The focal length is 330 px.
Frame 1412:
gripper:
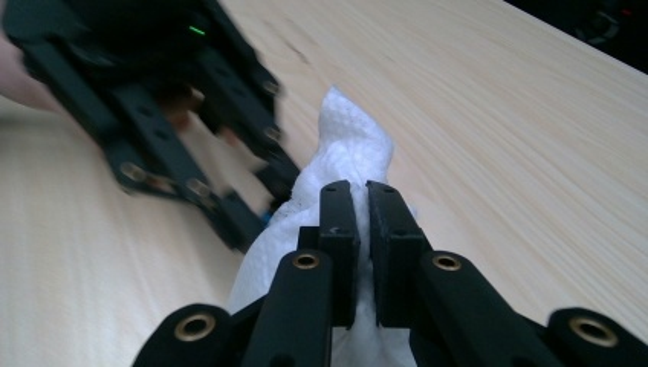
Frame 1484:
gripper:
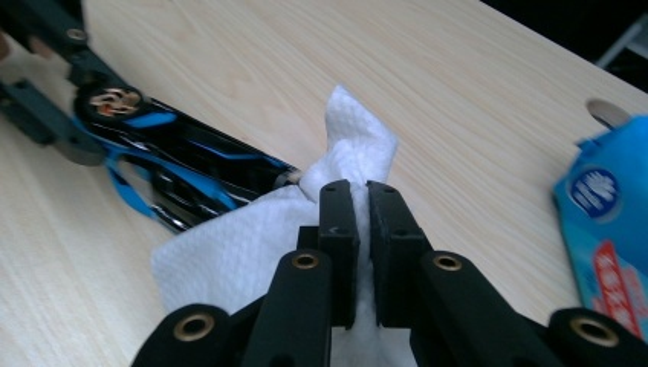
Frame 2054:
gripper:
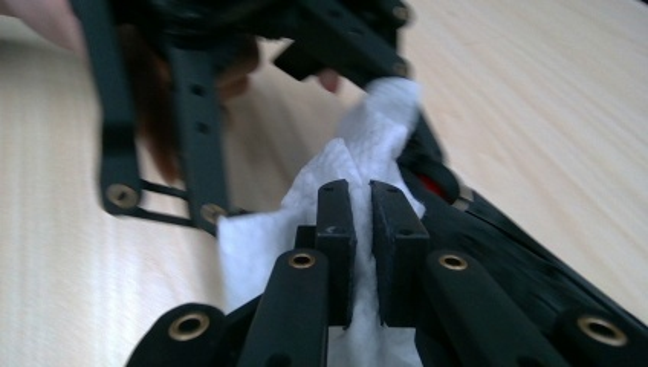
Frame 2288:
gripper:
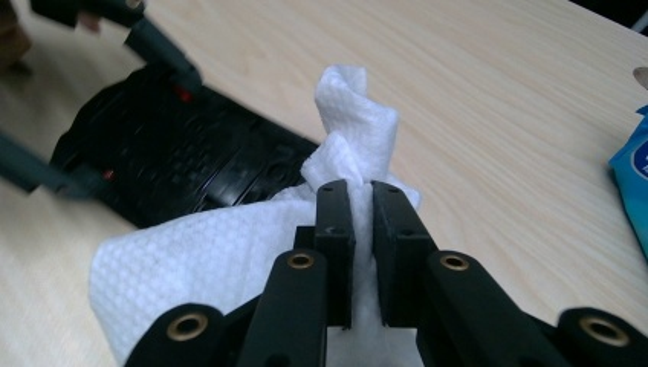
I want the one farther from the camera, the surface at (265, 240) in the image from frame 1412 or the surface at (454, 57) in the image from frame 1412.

I think the surface at (454, 57) in the image from frame 1412.

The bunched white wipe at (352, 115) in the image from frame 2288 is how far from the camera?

10.2 cm, roughly.

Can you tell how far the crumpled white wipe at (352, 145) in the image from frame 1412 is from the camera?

The camera is 9.8 cm from the crumpled white wipe at (352, 145) in the image from frame 1412.

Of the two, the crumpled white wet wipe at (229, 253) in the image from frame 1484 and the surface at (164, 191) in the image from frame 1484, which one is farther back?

The surface at (164, 191) in the image from frame 1484 is further away.

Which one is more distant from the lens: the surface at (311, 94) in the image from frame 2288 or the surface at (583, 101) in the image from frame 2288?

The surface at (583, 101) in the image from frame 2288, by depth.

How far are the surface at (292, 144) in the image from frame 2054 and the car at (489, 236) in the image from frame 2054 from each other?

They're about 11.3 cm apart.

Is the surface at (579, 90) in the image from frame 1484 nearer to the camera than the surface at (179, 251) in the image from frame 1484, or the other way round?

Going with the surface at (179, 251) in the image from frame 1484.

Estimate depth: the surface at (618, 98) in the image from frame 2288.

The depth is 26.2 cm.

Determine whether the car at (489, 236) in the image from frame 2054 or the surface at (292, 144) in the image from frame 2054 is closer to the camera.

I'd say the car at (489, 236) in the image from frame 2054.

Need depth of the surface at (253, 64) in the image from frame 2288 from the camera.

I'd estimate 22.8 cm.

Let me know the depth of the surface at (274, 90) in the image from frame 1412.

Depth: 15.6 cm.

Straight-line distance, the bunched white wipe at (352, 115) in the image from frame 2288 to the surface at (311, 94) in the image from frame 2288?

Around 12.3 cm, point to point.

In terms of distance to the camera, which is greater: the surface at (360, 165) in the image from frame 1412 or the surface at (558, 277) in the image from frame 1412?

The surface at (558, 277) in the image from frame 1412 is farther.

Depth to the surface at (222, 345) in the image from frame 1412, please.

Depth: 5.0 cm.

